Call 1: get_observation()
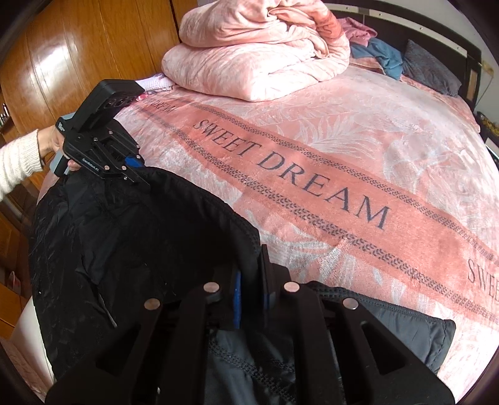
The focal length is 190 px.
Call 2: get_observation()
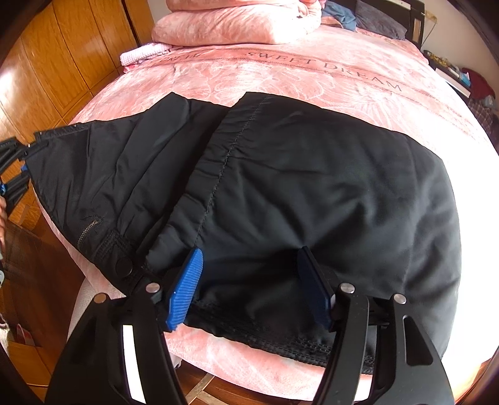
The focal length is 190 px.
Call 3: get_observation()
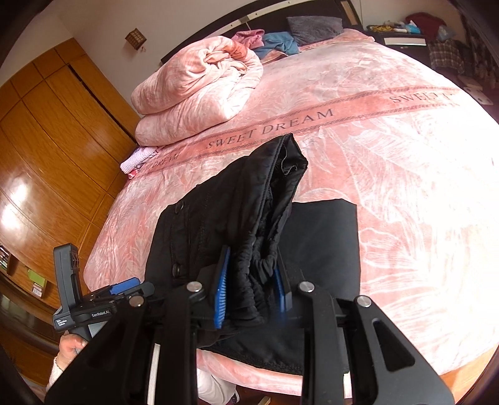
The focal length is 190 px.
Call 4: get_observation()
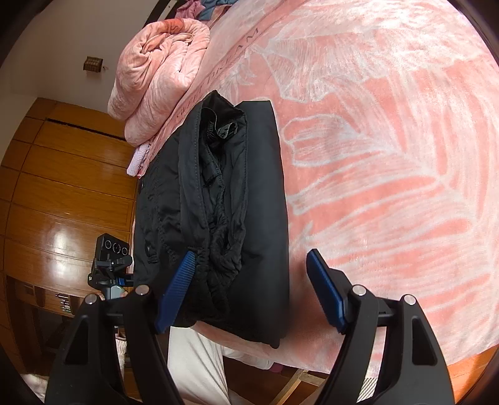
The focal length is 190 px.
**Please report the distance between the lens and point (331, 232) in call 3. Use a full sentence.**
The distance from the camera to point (331, 232) in call 3 comes out to 8.3 in.

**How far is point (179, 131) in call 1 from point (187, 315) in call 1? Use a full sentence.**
Taking depth into account, point (179, 131) in call 1 and point (187, 315) in call 1 are 16.3 in apart.

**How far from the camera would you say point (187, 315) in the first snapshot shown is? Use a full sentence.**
Along the camera's viewing axis, point (187, 315) in the first snapshot shown is 2.3 in out.

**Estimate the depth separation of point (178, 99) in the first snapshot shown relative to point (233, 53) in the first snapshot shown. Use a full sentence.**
Point (178, 99) in the first snapshot shown is farther from the camera than point (233, 53) in the first snapshot shown by 6.7 in.

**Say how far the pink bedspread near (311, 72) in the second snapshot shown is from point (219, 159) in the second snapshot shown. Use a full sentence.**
From the pink bedspread near (311, 72) in the second snapshot shown to point (219, 159) in the second snapshot shown it is 13.7 in.

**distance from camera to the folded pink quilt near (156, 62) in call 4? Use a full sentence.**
The z-distance from the camera to the folded pink quilt near (156, 62) in call 4 is 22.2 in.

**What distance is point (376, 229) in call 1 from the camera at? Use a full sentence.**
The camera sees point (376, 229) in call 1 at a depth of 7.5 in.

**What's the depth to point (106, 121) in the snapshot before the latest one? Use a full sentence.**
Point (106, 121) in the snapshot before the latest one has a depth from the camera of 67.1 in.

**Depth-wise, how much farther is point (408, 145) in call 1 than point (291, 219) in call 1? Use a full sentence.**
The depth of point (408, 145) in call 1 exceeds that of point (291, 219) in call 1 by 2.5 in.

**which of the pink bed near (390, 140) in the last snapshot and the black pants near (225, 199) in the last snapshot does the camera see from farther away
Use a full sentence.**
Seen from the camera, of the pink bed near (390, 140) in the last snapshot and the black pants near (225, 199) in the last snapshot the further one is the black pants.

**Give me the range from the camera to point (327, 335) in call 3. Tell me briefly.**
Point (327, 335) in call 3 sits 1.9 in from the camera.

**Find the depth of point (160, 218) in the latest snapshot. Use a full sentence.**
The depth of point (160, 218) in the latest snapshot is 6.5 in.

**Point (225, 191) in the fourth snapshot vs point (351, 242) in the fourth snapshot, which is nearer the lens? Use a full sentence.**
Looking at point (225, 191) in the fourth snapshot and point (351, 242) in the fourth snapshot, what sits nearer the lens is point (351, 242) in the fourth snapshot.

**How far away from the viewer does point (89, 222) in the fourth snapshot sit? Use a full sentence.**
The estimated depth of point (89, 222) in the fourth snapshot from the camera is 60.1 in.

